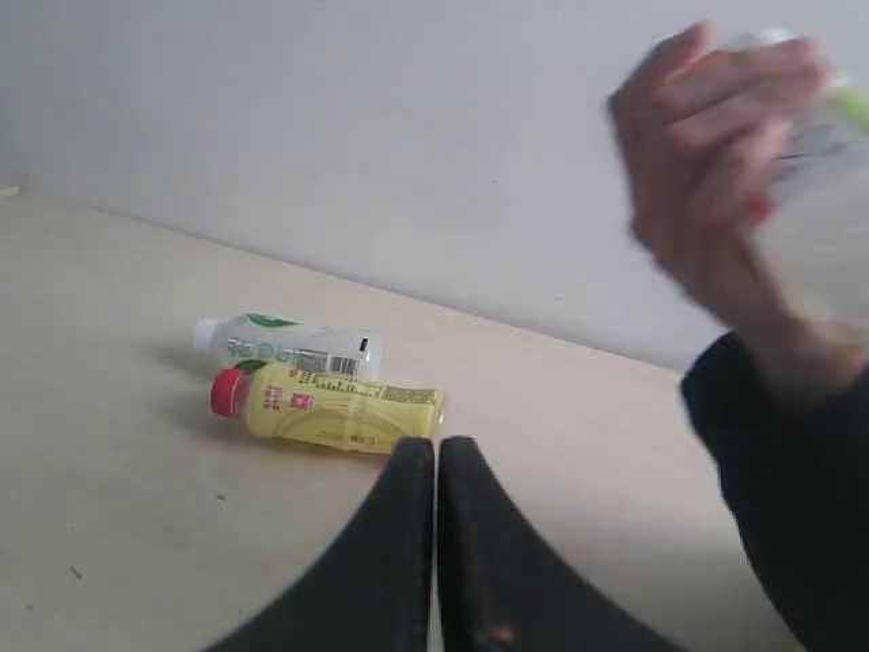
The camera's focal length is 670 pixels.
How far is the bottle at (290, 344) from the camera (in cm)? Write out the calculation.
Real size ≈ 17.7 cm
Edge pixels: (194, 337), (380, 352)
Size in pixels = √((380 - 194)² + (352 - 337)²) = 187 px
Depth = focal length · real size / size in pixels = 670 · 17.7 / 187 = 63.4 cm
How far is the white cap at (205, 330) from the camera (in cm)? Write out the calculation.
Real size ≈ 3.2 cm
Edge pixels: (196, 351), (210, 320)
Size in pixels = √((210 - 196)² + (351 - 320)²) = 34 px
Depth = focal length · real size / size in pixels = 670 · 3.2 / 34 = 63.1 cm
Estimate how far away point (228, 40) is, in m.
0.78
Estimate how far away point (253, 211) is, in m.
0.88
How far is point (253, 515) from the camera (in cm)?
50.1
